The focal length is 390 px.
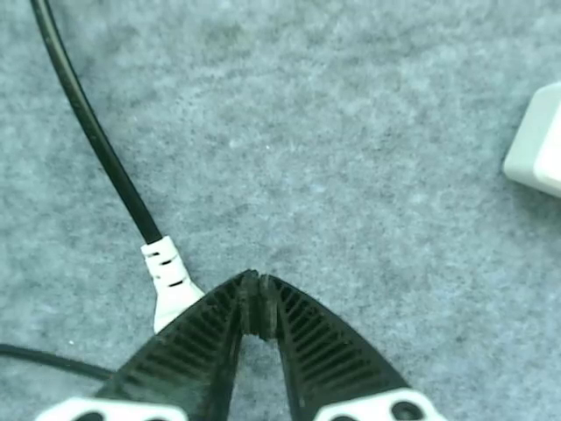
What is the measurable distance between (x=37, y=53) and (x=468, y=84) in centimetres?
13.3

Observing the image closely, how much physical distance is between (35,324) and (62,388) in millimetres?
24

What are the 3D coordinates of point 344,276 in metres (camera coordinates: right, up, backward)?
(0.018, -0.021, -0.128)

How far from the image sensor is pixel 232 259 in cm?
12.9

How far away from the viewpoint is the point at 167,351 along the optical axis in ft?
0.297

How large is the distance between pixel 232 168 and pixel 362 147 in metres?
0.041

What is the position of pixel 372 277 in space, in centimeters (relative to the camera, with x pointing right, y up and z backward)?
(2.7, -2.1, -12.8)

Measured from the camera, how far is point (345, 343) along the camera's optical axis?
9.5 centimetres

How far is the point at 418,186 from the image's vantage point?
0.409ft

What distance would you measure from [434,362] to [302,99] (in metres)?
0.095

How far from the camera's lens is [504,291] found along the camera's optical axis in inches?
5.01

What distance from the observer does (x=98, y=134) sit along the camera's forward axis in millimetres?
115

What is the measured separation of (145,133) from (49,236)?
4.6 centimetres

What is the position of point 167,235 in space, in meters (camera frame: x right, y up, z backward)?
(-0.038, -0.007, -0.121)

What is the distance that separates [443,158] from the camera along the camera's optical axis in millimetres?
124

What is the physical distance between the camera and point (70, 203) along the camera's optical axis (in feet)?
0.418

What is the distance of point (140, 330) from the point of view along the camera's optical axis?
0.132m

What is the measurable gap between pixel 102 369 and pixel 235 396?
0.046m
